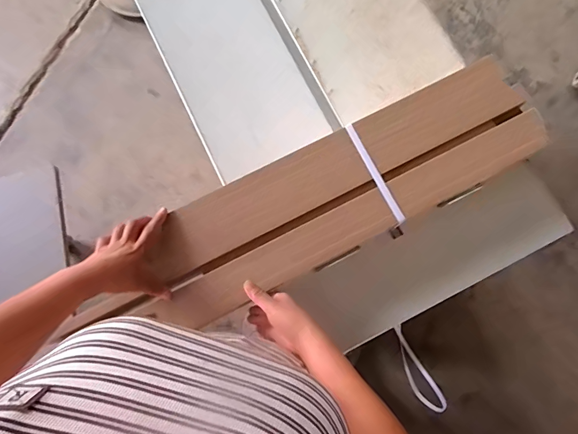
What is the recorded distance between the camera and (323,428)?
0.30m

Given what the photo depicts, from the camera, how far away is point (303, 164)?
0.67 metres

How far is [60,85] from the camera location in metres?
1.48

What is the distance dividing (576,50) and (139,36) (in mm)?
1815

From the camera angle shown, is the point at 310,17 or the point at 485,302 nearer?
the point at 310,17

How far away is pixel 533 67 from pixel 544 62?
41 millimetres

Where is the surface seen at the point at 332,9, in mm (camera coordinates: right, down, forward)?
(95, -450, 819)

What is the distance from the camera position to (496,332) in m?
1.46

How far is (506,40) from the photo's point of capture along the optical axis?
5.271 ft

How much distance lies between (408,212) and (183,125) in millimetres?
1043

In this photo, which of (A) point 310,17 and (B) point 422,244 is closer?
(B) point 422,244

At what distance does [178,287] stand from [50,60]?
134.2cm

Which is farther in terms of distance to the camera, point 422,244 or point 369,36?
point 369,36

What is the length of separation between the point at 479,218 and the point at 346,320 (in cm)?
31.0

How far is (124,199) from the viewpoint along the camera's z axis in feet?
4.88

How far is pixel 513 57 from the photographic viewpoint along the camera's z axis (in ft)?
5.29

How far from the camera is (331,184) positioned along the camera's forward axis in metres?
0.66

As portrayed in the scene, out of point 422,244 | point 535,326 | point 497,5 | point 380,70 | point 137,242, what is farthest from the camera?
point 497,5

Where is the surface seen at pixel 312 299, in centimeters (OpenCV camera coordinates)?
(4.7, 15.8, 72.4)

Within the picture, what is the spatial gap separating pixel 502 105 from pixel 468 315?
1.10 meters

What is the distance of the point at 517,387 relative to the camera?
1404 mm

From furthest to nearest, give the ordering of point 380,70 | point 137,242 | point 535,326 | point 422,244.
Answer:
1. point 535,326
2. point 380,70
3. point 422,244
4. point 137,242

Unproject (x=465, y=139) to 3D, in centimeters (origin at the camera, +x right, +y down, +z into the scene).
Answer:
(32.5, -14.2, 67.1)
